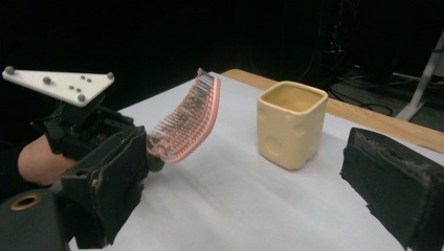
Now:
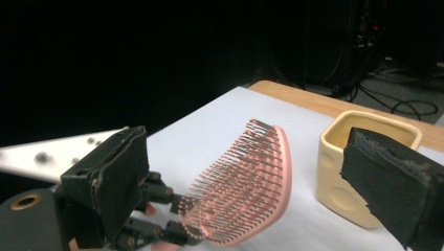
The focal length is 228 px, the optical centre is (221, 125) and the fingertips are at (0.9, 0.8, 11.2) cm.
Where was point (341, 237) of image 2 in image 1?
[271, 177]
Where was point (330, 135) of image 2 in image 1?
[267, 97]
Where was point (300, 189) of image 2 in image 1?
[248, 148]
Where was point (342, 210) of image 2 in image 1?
[274, 157]
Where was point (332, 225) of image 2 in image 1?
[266, 169]
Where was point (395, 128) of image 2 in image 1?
[313, 94]
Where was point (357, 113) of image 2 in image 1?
[290, 83]
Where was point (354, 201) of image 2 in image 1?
[279, 146]
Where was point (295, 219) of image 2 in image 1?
[239, 166]
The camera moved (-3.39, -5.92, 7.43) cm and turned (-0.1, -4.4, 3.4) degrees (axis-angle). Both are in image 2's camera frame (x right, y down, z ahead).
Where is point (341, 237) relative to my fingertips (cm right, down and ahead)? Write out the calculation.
Match in image 1: (271, 177)
Lens distortion: small
Corrected for the turn = (271, 177) rotated by (0.1, 4.4, -3.4) degrees = (293, 174)
Disparity in y = 174 - 237 = -63 px
Pixels from centre = 174 - 125 = 49 px
Depth = (focal length * move down - pixels from centre * move ahead) / disparity = (228 * (-5.92) - 49 * 7.43) / (-63) = (-1349.76 - 364.07) / (-63) = -1713.83 / (-63) = 27.2 cm
Right of the camera ≈ 14.6 cm
Down from the camera ≈ 13.5 cm
Offset = (right, down, depth) - fingertips = (14.6, 13.5, 27.2) - (0.9, 0.8, 11.2) = (13.7, 12.7, 16.0) cm
Would the fingertips close on that exact spot? no
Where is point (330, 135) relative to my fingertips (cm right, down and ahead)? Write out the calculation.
Match in image 1: (267, 97)
Lens distortion: small
Corrected for the turn = (267, 97) rotated by (0.1, 4.4, -3.4) degrees = (284, 93)
Disparity in x = 284 - 330 = -46 px
Pixels from centre = 284 - 221 = 63 px
Depth = (focal length * move right - pixels from centre * move ahead) / disparity = (228 * (-3.39) - 63 * 7.43) / (-46) = (-772.92 - 468.09) / (-46) = -1241.01 / (-46) = 27.0 cm
Right of the camera = (x - centre x) * depth / focal length = (330 - 221) * 27.0 / 228 = 12.9 cm
Down from the camera = (y - centre y) * depth / focal length = (135 - 125) * 27.0 / 228 = 1.2 cm
Offset = (right, down, depth) - fingertips = (12.9, 1.2, 27.0) - (0.9, 0.8, 11.2) = (12.0, 0.4, 15.8) cm
Would the fingertips close on that exact spot? no
